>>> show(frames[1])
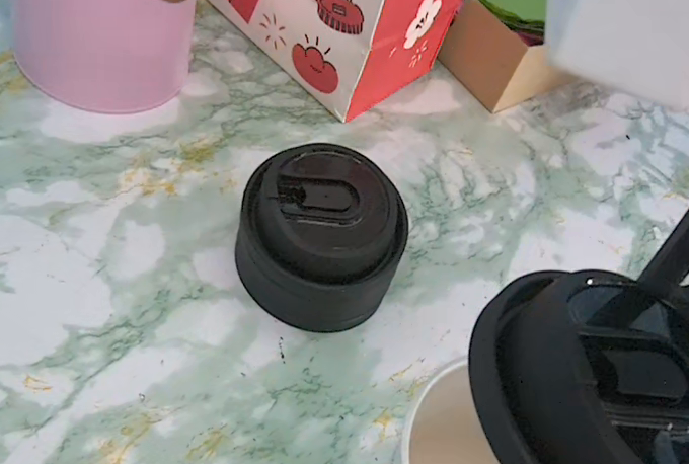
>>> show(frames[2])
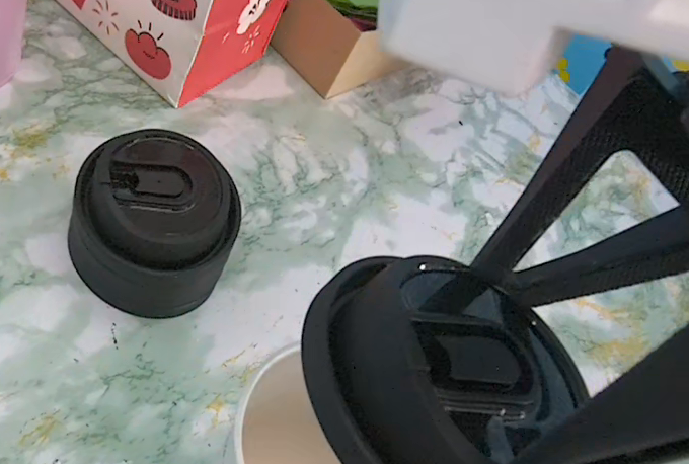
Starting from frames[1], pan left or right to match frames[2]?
Right
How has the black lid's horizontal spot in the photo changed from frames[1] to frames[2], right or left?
Left
